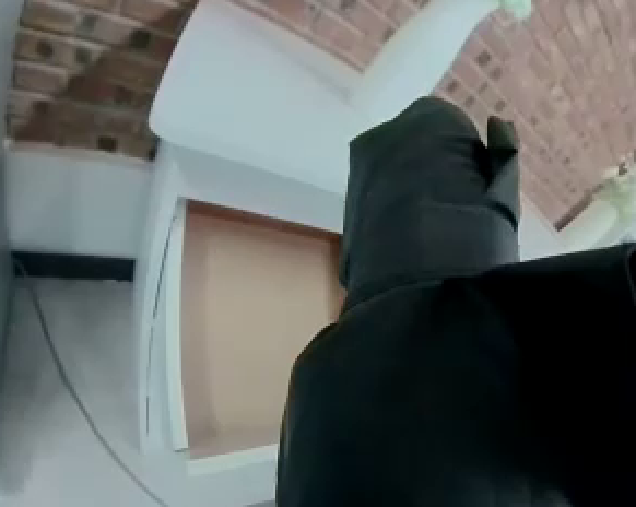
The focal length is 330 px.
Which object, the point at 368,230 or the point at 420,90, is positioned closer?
the point at 368,230

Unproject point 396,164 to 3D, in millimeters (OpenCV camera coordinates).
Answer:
(32, -39, 141)

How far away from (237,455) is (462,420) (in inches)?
9.48

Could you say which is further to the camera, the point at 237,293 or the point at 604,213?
the point at 604,213

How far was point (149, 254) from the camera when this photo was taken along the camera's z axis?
0.351 meters

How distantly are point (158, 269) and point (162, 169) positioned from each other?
0.117m

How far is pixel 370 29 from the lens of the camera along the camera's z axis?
28.89 inches

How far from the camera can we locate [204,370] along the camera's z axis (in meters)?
0.402

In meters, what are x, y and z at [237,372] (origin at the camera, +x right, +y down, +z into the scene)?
(-0.108, 0.145, 0.420)

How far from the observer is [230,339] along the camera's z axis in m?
0.434

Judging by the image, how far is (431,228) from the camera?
0.117 m

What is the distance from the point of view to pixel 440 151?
0.136 metres

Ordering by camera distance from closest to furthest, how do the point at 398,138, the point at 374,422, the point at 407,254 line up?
the point at 374,422 → the point at 407,254 → the point at 398,138

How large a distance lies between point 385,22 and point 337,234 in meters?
0.547

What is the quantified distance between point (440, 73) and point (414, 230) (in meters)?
0.428

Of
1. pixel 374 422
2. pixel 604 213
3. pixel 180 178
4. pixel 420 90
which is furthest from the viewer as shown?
pixel 604 213

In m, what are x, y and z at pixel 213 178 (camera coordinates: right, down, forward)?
(-0.092, -0.066, 0.309)

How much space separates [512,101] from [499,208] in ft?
3.622

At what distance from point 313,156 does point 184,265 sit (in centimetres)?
24.3

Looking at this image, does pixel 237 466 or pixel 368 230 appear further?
pixel 237 466

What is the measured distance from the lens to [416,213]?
4.86 inches

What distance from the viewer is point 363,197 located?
0.145 meters

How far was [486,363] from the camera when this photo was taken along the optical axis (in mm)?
70
